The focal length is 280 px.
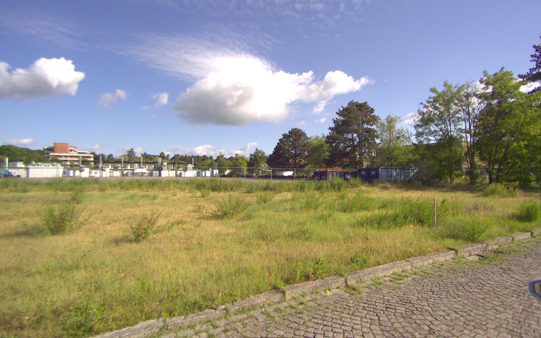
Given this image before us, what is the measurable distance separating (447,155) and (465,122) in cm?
341

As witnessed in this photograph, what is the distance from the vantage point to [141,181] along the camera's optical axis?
929 inches

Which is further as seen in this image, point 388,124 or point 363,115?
point 363,115

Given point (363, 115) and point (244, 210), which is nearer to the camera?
point (244, 210)

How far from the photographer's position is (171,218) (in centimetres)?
808

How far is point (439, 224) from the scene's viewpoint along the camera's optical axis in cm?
695

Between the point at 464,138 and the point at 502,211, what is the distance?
21.4 m

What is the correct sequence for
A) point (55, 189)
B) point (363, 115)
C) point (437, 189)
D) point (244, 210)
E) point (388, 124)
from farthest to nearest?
point (363, 115) → point (388, 124) → point (437, 189) → point (55, 189) → point (244, 210)

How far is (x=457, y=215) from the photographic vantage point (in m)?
7.73

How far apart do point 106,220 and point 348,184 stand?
17.5 meters

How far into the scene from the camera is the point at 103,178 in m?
23.1

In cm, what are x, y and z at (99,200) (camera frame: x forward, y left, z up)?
(1300, 809, -133)

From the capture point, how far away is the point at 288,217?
8.37 m

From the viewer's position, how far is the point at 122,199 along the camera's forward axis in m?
13.8

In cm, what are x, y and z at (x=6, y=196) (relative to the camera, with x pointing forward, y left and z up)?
(1407, 1348, -123)

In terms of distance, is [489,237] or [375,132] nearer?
[489,237]

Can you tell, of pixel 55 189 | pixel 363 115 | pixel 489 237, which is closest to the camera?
pixel 489 237

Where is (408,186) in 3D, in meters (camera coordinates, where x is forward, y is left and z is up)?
(22.05, -10.84, -1.20)

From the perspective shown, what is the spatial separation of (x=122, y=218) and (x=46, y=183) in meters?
16.2

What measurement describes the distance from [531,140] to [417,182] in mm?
11026

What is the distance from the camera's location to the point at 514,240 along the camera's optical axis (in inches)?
258

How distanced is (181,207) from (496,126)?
82.0ft

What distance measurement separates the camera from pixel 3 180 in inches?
769
